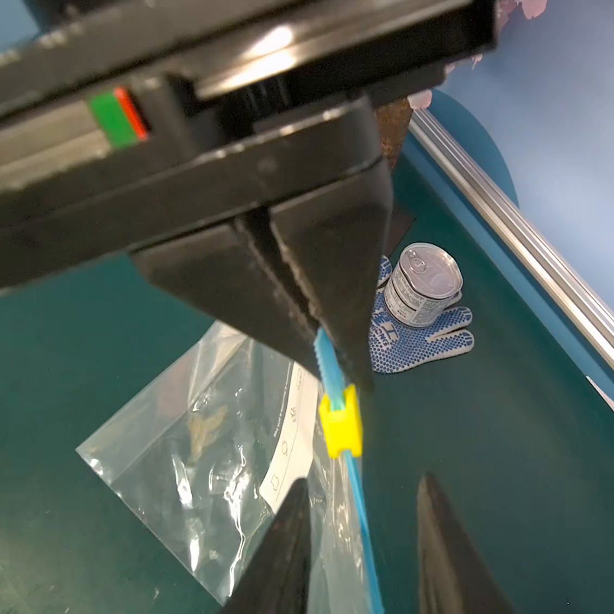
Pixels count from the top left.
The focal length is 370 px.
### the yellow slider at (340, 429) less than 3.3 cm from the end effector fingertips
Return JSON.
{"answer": true}

